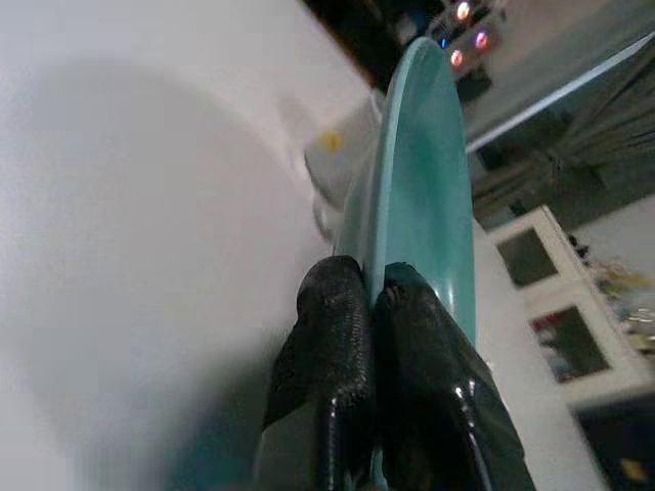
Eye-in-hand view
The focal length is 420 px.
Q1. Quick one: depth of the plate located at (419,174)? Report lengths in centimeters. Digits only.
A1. 21.5

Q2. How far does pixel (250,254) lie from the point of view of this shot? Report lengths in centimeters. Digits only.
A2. 23.4

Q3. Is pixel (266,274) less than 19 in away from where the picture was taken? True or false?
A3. true

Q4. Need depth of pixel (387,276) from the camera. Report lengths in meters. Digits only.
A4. 0.080

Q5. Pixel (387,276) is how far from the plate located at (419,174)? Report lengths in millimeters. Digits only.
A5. 145

